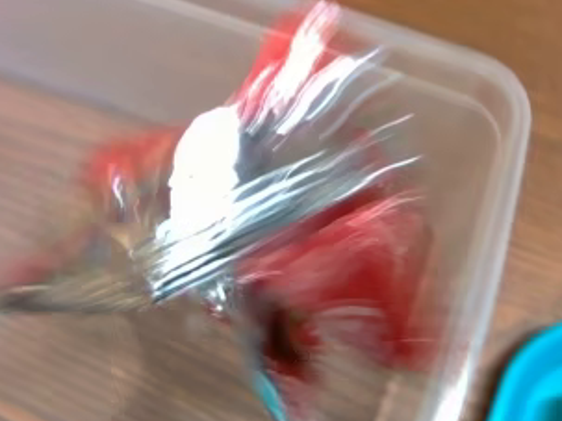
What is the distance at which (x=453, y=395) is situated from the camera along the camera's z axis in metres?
0.145

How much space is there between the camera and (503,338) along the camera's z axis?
24.4 cm

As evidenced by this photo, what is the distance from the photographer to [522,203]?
0.883 feet

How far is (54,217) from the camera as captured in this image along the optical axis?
0.286 m

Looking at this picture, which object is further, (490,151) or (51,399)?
(51,399)

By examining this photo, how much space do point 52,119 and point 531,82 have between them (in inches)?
9.24

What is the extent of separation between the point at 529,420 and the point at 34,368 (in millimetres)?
205

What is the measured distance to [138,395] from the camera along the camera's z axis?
0.818 feet

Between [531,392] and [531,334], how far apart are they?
25 mm

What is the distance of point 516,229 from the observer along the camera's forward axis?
0.867 feet

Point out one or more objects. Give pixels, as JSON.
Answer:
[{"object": "foil wrapper", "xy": [242, 204]}]

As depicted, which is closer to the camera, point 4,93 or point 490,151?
point 490,151

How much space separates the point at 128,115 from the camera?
0.943ft

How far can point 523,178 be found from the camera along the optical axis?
274 mm

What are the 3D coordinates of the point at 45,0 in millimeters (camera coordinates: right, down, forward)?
(-87, -78, 244)

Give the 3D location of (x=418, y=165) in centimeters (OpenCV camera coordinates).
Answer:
(5.2, -1.7, 22.5)

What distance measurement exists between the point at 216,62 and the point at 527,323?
16.5 cm

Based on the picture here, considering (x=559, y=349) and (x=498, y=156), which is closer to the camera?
(x=498, y=156)
